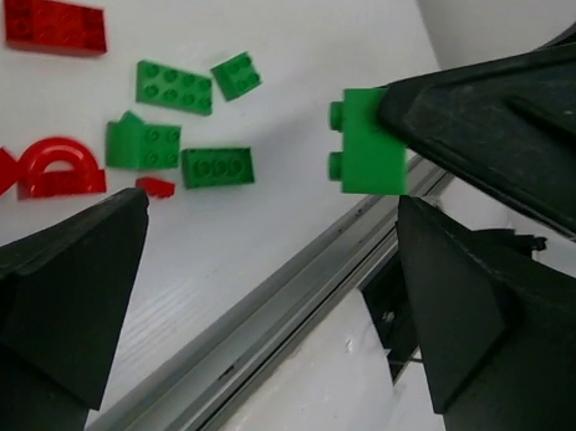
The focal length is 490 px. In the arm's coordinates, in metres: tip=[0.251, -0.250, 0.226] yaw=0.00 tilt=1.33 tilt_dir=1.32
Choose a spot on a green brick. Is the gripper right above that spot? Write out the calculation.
Green brick: pixel (370, 164)
Where the gripper would land: (27, 258)
Error right in the image ≈ 0.015 m
Error up in the image ≈ 0.010 m
Image right, in the arm's axes = (cos(yaw), sin(yaw)) = (cos(0.00), sin(0.00)) = (1.000, 0.000)
Image up, in the arm's axes = (-sin(yaw), cos(yaw)) = (0.000, 1.000)
Move = error right × image right + error up × image up = 0.015 × (1.000, 0.000) + 0.010 × (0.000, 1.000) = (0.015, 0.010) m
New position = tip + move = (0.251, -0.250) + (0.015, 0.010) = (0.266, -0.240) m
Distance to move = √(0.015² + 0.010²) = 0.018 m
Lined up (within 0.02 m)? 0.018 < 0.02, so yes
